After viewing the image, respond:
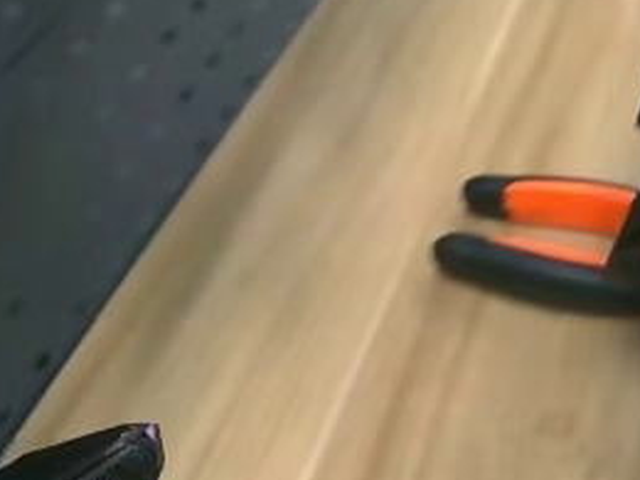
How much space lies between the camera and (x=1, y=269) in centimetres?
29.8

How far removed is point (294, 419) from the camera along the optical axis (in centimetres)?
29.7

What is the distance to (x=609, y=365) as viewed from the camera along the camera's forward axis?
29.3 centimetres

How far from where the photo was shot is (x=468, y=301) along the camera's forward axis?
32.4cm

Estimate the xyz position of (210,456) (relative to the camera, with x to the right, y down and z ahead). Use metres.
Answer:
(-0.033, 0.066, 0.292)

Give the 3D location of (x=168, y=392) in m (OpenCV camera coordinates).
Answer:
(-0.049, 0.050, 0.315)

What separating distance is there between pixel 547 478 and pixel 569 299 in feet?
0.225

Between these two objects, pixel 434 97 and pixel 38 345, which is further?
pixel 434 97

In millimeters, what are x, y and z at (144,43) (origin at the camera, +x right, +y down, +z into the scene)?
(-61, -68, 355)

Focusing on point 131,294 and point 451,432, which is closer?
point 451,432

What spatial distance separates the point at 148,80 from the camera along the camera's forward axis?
361 millimetres

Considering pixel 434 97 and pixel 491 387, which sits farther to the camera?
pixel 434 97

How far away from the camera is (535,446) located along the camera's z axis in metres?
0.274

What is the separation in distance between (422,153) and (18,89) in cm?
15.7

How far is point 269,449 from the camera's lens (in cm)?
29.0

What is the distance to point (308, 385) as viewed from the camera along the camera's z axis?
0.307 m

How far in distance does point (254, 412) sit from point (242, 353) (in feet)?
0.084

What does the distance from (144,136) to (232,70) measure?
71mm

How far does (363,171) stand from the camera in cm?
38.5

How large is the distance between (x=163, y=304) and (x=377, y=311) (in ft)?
0.251

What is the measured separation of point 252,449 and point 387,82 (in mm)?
195
